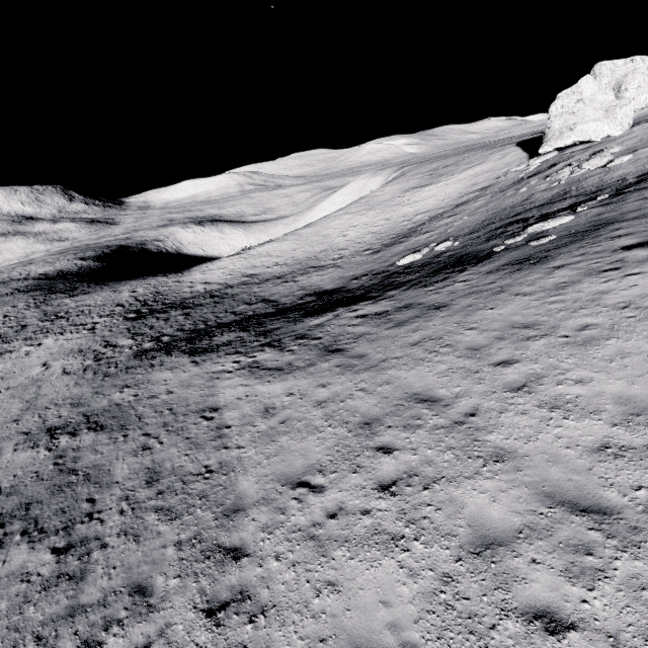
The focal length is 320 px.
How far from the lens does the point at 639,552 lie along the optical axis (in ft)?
16.0

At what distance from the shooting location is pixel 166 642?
6195 mm

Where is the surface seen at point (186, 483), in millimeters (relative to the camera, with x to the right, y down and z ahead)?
(-4205, 4887, 9930)

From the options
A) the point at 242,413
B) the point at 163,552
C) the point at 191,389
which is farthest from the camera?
the point at 191,389

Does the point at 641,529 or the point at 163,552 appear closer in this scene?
the point at 641,529

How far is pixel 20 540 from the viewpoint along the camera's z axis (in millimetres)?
9875

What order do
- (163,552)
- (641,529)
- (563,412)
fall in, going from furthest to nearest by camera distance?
(163,552) > (563,412) > (641,529)

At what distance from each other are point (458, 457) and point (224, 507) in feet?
20.1

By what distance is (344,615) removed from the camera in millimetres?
5582

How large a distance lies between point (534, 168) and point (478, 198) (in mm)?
6232

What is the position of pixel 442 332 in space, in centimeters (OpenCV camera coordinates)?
(437, 32, 1189)

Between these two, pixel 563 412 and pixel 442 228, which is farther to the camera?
pixel 442 228

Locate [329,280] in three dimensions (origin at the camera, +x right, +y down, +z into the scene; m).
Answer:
(0.50, -3.89, 29.31)

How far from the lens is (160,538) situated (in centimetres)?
841

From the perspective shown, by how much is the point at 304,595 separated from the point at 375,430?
4.03m

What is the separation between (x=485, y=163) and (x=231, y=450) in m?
51.5

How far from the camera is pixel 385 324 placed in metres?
14.6

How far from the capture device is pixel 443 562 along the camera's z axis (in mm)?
5699

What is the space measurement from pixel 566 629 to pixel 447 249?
69.1 feet

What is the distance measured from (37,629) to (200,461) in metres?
4.75

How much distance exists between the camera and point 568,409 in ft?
23.8

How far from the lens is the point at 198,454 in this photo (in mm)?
11039

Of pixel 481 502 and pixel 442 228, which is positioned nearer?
pixel 481 502
